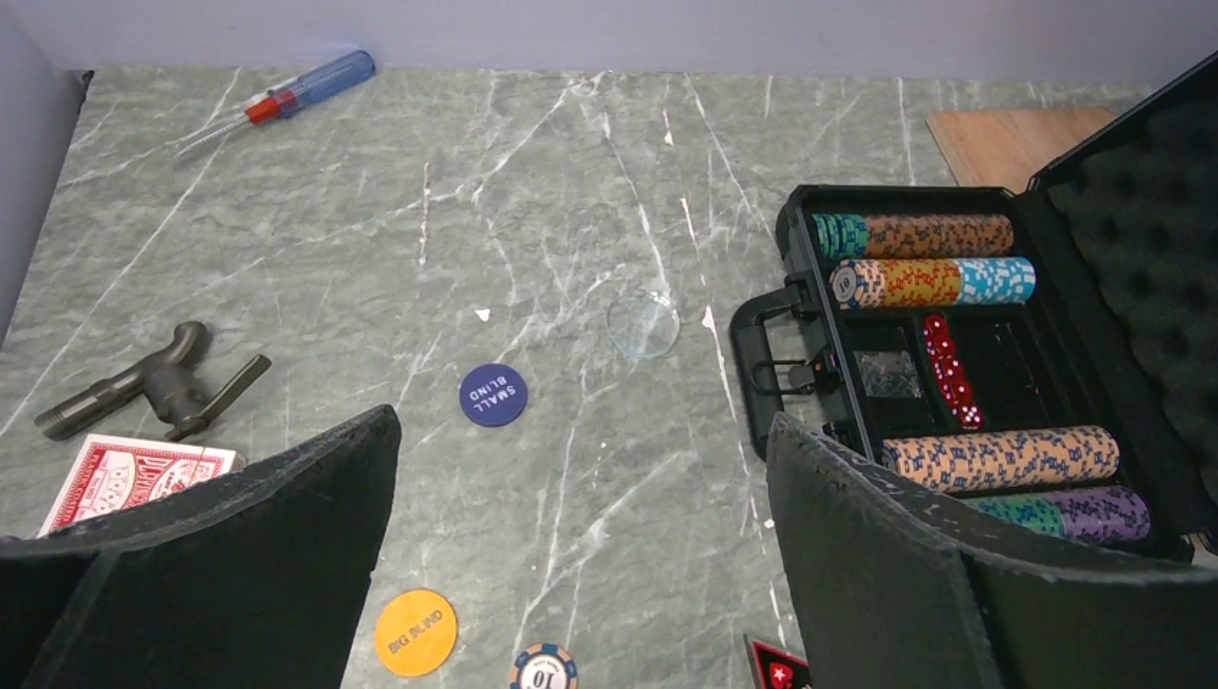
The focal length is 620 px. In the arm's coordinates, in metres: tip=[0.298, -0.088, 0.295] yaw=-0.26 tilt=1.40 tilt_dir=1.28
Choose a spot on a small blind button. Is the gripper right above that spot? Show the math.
Small blind button: at (493, 395)
Spot straight below the gripper: (533, 591)
Error right in the image: about -0.038 m
Error up in the image: about 0.131 m
Image right, in the arm's axes = (cos(yaw), sin(yaw)) = (cos(-0.26), sin(-0.26)) = (0.966, -0.257)
Image up, in the arm's axes = (-sin(yaw), cos(yaw)) = (0.257, 0.966)
Move = error right * image right + error up * image up = -0.038 * (0.966, -0.257) + 0.131 * (0.257, 0.966) = (-0.003, 0.136) m
Target = tip + move = (0.298, -0.088) + (-0.003, 0.136) = (0.295, 0.048) m
Distance to move = sqrt((-0.003)^2 + 0.136^2) = 0.136 m
Lined up (within 0.02 m)? 0.136 >= 0.02, so no
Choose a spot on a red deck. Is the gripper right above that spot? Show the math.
Red deck: at (129, 481)
Spot straight below the gripper: (533, 591)
Error right in the image: about -0.252 m
Error up in the image: about 0.054 m
Image right, in the arm's axes = (cos(yaw), sin(yaw)) = (cos(-0.26), sin(-0.26)) = (0.966, -0.257)
Image up, in the arm's axes = (-sin(yaw), cos(yaw)) = (0.257, 0.966)
Move = error right * image right + error up * image up = -0.252 * (0.966, -0.257) + 0.054 * (0.257, 0.966) = (-0.230, 0.117) m
Target = tip + move = (0.298, -0.088) + (-0.230, 0.117) = (0.068, 0.029) m
Distance to move = sqrt((-0.230)^2 + 0.117^2) = 0.258 m
Lined up (within 0.02 m)? 0.258 >= 0.02, so no
